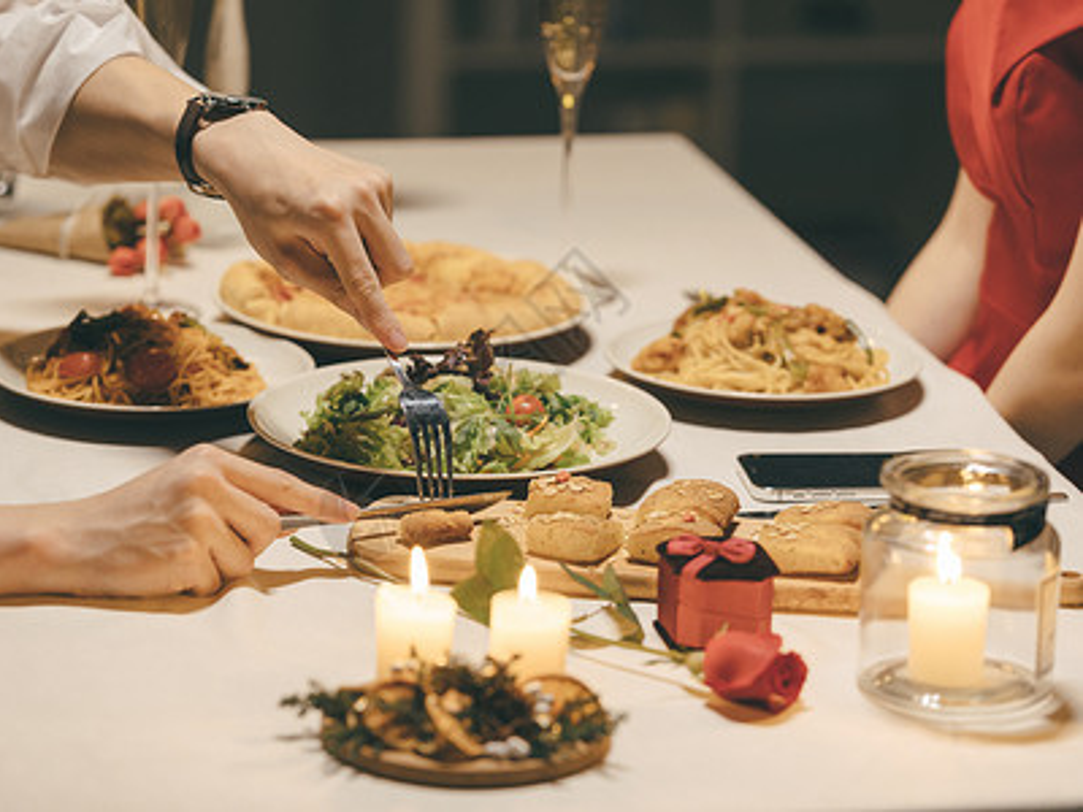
Is pixel x=261, y=196 less than 1 m away from where the picture was taken? Answer yes or no.
no

In terms of distance to the camera, which is greater: the glass jar at x=959, y=588 or pixel x=764, y=437? Use a full sentence.
Ranking the glass jar at x=959, y=588 and pixel x=764, y=437 by depth, the farther comes out as pixel x=764, y=437.

What distance is there between the smartphone at x=813, y=475 and the lit candle at x=948, y=623? Use a full sentence.
The smartphone at x=813, y=475 and the lit candle at x=948, y=623 are 0.33 m apart.

From where this photo was taken, how far away is the smartphone at x=813, y=475? Use a full sentence.
The depth at the smartphone at x=813, y=475 is 1.63 m.

Can you tell how far the white plate at x=607, y=393 is from the camera? Use a full sentence.
The photo places the white plate at x=607, y=393 at a depth of 1.77 m.

